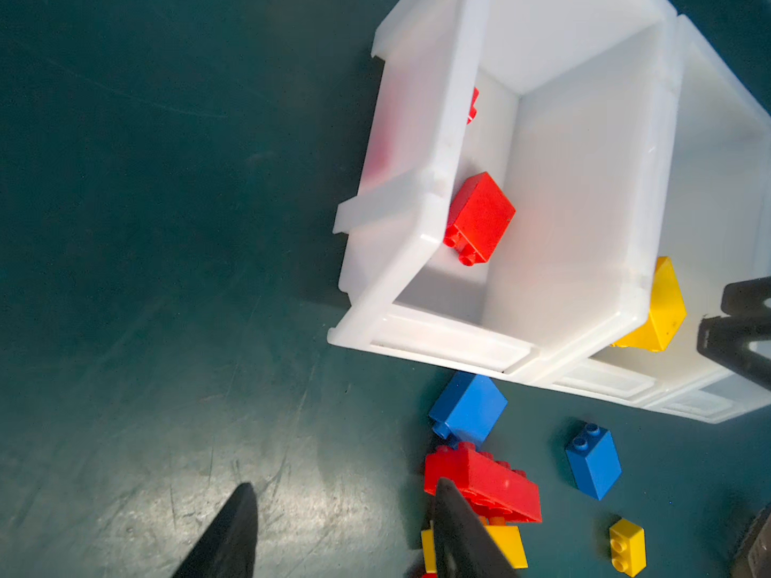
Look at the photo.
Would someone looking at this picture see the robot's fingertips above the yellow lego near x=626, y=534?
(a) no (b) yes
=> b
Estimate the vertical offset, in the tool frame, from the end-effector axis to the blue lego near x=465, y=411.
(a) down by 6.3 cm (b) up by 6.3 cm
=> a
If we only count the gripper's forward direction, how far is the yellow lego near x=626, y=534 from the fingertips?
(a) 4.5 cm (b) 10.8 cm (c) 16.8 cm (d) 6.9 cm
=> b
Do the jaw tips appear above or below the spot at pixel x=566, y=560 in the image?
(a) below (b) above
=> b
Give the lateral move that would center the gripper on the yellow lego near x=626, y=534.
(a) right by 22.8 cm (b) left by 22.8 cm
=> a
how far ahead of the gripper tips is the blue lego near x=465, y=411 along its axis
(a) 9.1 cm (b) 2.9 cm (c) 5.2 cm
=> a
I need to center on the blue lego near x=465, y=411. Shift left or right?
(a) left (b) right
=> b
